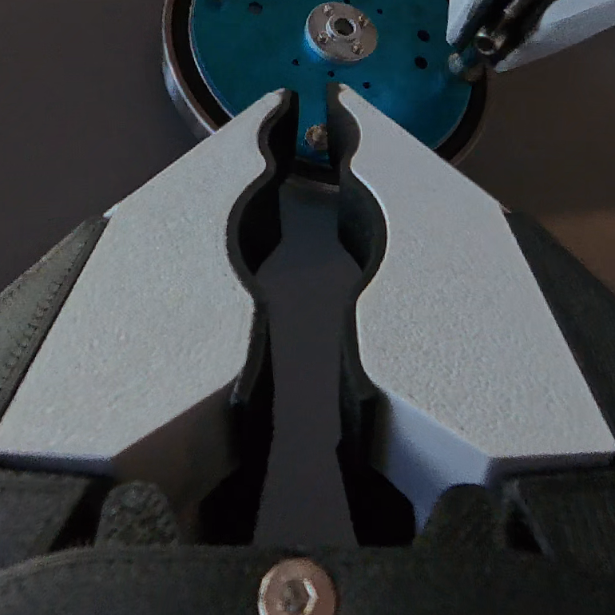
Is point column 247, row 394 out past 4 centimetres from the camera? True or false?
true
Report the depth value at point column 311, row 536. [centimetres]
15.9 centimetres
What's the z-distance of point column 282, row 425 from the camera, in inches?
6.4 inches
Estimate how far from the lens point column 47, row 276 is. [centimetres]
8.7 centimetres
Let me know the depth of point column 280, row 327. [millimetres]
168 millimetres
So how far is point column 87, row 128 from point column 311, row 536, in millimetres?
114 millimetres
